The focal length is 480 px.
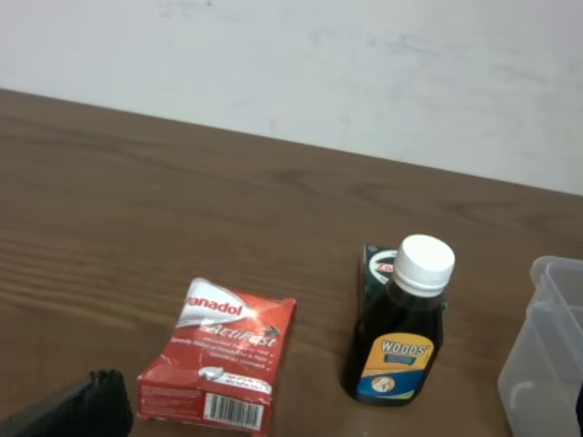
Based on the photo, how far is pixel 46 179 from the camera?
460 millimetres

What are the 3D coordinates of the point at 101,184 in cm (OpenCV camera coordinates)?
(-17.6, -3.1, 46.6)

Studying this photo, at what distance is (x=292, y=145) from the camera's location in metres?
0.60

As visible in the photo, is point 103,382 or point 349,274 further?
point 349,274

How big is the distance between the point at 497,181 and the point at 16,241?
21.01 inches

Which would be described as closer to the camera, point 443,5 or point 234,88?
point 443,5

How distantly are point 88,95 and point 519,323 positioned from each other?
54.6 centimetres

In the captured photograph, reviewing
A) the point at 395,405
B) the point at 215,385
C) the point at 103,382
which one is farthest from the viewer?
the point at 395,405

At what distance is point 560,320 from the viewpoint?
0.24 metres

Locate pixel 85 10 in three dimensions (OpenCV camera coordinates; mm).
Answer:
(-226, -230, 552)

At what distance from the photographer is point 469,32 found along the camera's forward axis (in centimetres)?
51.1

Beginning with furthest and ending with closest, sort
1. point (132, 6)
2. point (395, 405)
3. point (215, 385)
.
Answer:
1. point (132, 6)
2. point (395, 405)
3. point (215, 385)

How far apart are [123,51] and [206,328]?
16.33 inches

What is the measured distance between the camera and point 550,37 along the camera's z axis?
503mm

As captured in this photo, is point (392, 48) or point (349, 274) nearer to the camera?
point (349, 274)

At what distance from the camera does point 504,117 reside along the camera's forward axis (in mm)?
557

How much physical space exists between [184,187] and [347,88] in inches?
8.88

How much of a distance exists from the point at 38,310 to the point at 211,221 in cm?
15.7

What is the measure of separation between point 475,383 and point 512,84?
375mm

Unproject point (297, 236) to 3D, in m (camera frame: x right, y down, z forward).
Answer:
(0.007, 0.016, 0.437)

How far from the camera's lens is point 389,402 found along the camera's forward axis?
287mm

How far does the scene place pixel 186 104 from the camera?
597mm

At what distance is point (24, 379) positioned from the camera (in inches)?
11.05
